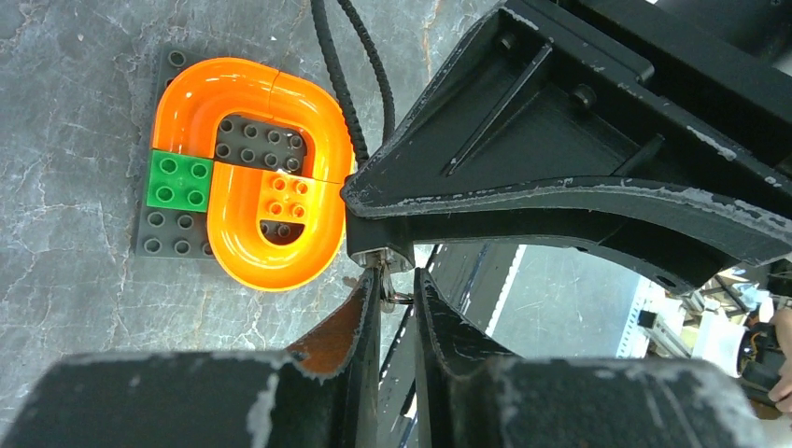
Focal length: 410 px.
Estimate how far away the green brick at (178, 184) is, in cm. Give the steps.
Real size ≈ 3.1 cm
Endpoints: (175, 209), (182, 155)
Apparent size = √((182 - 175)² + (209 - 155)²) = 54 px
Distance = focal length × real size / apparent size = 410 × 3.1 / 54 = 23.5 cm
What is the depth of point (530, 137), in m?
0.12
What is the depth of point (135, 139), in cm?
23.8
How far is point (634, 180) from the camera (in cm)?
9.8
